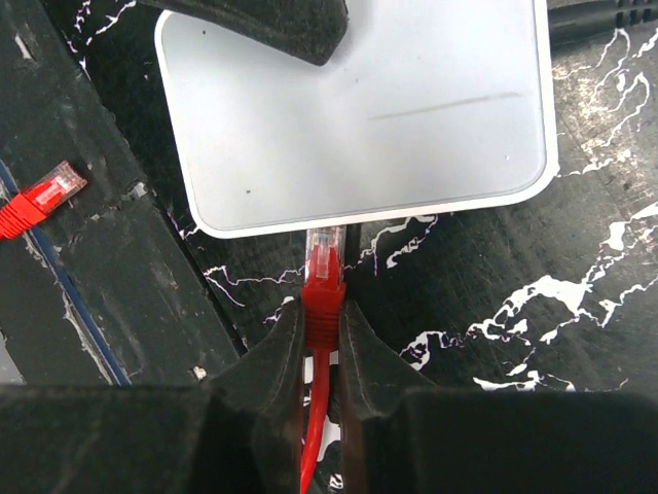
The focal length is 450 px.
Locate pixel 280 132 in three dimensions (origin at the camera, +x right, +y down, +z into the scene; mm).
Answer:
(-13, -31, 121)

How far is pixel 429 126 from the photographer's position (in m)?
0.110

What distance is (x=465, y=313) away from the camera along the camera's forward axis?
0.460ft

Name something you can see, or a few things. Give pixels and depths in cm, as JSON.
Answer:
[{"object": "red connector", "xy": [325, 293], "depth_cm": 13.5}, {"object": "white box", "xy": [355, 114], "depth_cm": 11.4}]

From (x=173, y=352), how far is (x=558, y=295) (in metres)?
0.147

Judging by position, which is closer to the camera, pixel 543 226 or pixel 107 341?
pixel 543 226

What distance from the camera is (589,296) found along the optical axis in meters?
0.127

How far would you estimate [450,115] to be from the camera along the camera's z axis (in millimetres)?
108

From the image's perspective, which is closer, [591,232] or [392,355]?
[392,355]

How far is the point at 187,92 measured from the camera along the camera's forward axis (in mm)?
126

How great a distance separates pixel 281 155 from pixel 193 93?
1.22 inches

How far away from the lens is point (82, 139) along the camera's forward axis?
0.177m

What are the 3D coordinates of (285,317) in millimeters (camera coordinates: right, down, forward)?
(-12, 20, 124)

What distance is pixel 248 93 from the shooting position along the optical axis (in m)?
0.121

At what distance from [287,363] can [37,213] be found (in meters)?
0.152

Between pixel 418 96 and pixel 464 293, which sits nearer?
pixel 418 96

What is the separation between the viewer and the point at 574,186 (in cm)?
12.3

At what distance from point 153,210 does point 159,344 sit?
0.186 ft
